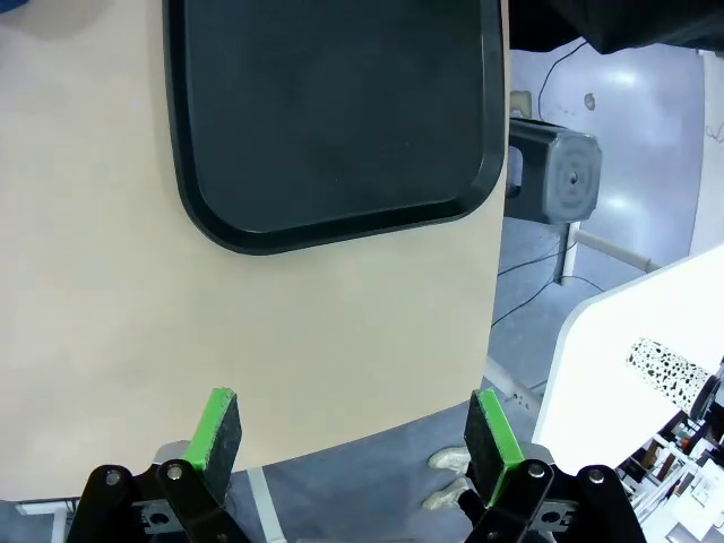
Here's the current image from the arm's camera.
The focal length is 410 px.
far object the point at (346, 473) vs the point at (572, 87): the point at (346, 473)
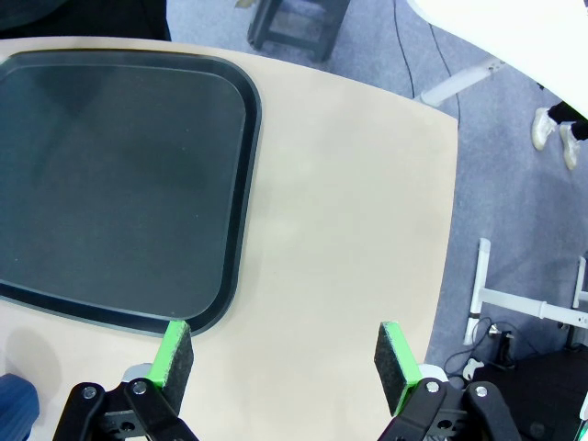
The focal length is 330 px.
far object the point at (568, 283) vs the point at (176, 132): the point at (568, 283)
